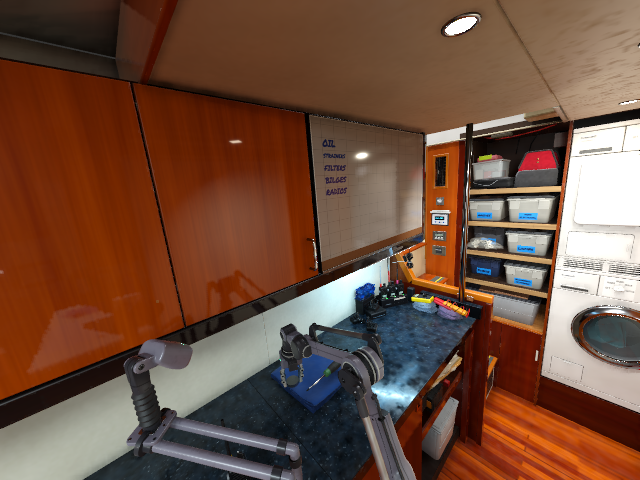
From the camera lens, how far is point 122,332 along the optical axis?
1.750ft

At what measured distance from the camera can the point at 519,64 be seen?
59.7 cm

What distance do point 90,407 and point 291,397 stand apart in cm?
64.2

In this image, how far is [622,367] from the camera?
1403mm

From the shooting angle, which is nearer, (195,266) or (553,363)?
(195,266)

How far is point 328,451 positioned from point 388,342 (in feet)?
1.987

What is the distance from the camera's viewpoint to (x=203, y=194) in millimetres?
615

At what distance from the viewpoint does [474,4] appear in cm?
37.4

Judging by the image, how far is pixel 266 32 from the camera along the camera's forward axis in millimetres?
399

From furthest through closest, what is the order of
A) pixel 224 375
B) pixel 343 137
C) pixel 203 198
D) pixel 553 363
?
1. pixel 553 363
2. pixel 224 375
3. pixel 343 137
4. pixel 203 198

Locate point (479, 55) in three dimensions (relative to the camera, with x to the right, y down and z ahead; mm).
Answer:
(355, -411, 535)

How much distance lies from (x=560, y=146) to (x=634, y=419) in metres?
1.789

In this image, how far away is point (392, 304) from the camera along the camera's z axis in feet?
5.227

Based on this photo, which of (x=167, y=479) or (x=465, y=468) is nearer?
(x=167, y=479)

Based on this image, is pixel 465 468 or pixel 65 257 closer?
pixel 65 257

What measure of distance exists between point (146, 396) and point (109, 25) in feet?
2.654

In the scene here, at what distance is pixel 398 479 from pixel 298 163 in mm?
821

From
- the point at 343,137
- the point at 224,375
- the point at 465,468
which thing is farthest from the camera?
the point at 465,468

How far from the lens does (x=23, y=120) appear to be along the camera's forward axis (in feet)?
1.351

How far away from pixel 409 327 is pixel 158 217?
1312 millimetres

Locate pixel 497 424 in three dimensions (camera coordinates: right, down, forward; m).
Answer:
(1.240, 1.289, 1.677)

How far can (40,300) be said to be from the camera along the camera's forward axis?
1.465 feet

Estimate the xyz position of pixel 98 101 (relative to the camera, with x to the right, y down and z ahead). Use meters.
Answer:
(-0.434, -0.271, 0.470)
